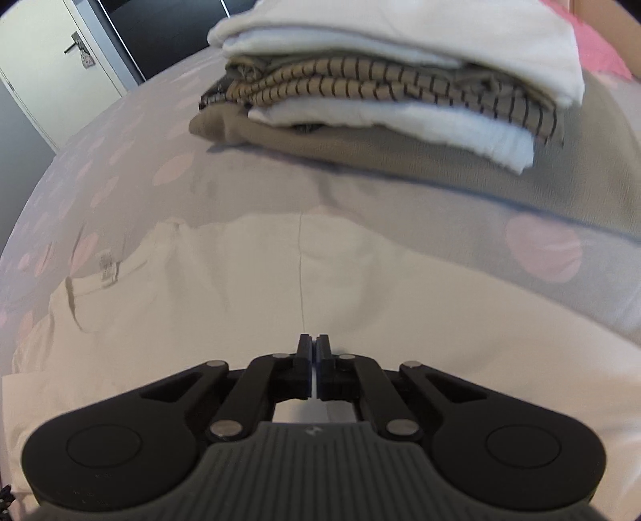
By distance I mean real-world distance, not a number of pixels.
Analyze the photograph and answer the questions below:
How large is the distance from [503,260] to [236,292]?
210mm

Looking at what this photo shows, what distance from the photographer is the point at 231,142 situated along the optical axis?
357 mm

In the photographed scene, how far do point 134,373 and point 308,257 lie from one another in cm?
18.1

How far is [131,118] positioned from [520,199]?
935 mm

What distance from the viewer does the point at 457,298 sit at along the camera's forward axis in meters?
0.19

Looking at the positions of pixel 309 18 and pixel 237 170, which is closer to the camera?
pixel 309 18

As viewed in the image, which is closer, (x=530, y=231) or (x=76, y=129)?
(x=530, y=231)

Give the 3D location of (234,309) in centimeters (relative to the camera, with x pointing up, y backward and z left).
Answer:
(-3.2, -22.8, 6.4)

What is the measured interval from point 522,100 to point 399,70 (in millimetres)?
92

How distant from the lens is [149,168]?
1.377 feet

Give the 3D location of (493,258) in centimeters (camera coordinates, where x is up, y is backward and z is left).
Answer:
(0.8, -19.6, -13.2)

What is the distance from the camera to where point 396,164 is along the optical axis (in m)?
0.24

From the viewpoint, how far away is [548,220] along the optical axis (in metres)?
0.20

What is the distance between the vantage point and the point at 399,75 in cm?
18.0

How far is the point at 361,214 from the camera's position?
0.25 m

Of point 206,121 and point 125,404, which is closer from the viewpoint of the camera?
point 125,404

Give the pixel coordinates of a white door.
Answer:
[52, 59]

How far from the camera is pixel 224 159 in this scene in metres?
0.36
